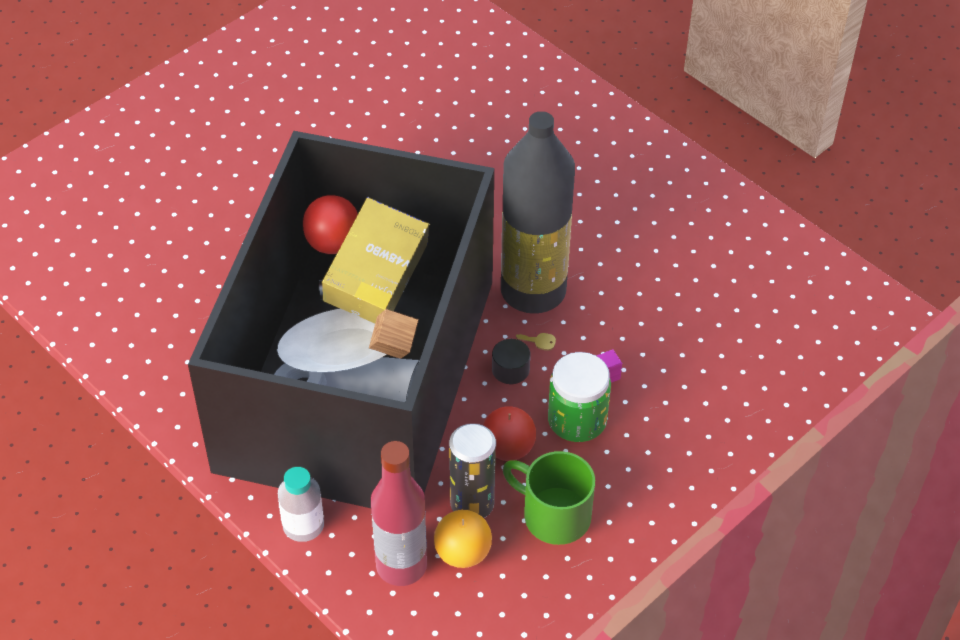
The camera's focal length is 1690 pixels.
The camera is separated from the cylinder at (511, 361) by 2.1 metres.
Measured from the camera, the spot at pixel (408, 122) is 2.4 metres away.
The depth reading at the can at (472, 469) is 1.9 metres.
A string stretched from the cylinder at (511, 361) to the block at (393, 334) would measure 0.2 metres.
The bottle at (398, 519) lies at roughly 1.9 metres from the camera.
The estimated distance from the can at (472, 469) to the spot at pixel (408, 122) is 0.7 metres.
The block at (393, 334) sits 2.0 metres from the camera.
